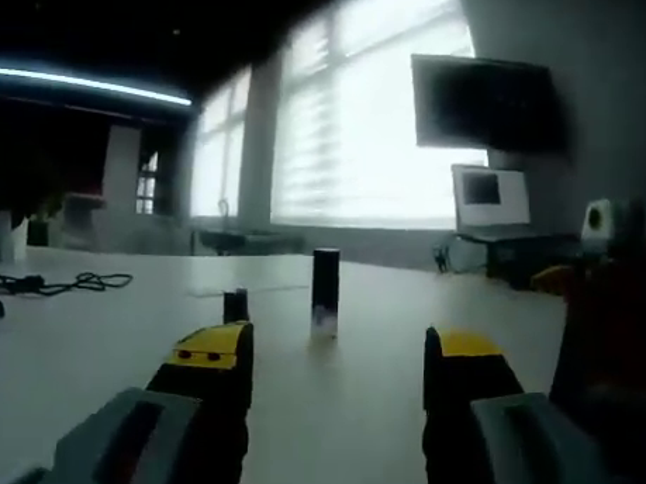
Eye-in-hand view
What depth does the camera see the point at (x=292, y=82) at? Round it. ~2.32 m
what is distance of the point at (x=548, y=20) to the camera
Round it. ~0.80 m
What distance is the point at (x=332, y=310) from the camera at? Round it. ~0.39 m
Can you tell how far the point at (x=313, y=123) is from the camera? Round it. ~2.11 m
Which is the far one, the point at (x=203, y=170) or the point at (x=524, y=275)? the point at (x=203, y=170)
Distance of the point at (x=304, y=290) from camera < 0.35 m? no
